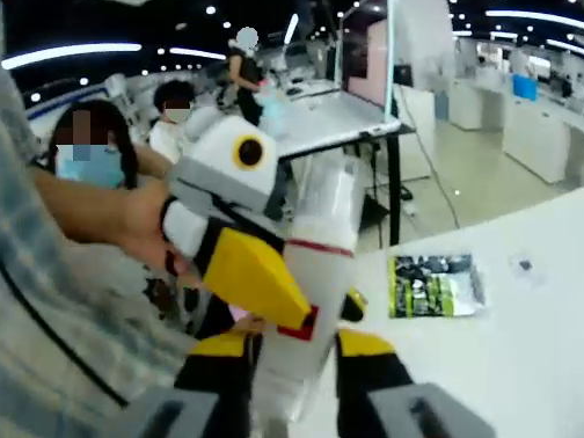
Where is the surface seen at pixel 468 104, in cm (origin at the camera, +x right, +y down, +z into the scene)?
(233.4, -153.4, 231.3)

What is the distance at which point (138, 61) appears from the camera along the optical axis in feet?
10.886

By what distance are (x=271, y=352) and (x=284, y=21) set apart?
5.346 m

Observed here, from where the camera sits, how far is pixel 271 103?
22.29 inches

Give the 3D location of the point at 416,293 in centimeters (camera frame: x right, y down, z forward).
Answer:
(17.3, 10.3, 29.3)

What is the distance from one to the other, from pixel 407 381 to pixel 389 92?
1.164 feet

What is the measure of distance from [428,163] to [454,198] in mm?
368

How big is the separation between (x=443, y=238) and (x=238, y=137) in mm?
366

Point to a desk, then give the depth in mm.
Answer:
[329,117], 428 mm

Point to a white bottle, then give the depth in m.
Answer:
(315, 268), 0.091 m

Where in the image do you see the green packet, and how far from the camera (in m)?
(433, 285), 0.293 m

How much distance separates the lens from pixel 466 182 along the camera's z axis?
1.665 meters

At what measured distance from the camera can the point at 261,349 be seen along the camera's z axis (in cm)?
9.9

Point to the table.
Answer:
[526, 355]

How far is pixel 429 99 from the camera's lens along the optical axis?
1407 millimetres

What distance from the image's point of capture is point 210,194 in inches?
6.73

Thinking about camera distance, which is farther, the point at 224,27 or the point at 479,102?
the point at 224,27

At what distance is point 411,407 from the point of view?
44mm

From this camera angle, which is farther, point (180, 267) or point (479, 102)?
point (479, 102)

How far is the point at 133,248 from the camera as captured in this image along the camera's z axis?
18.1 cm

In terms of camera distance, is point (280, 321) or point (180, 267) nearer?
point (280, 321)
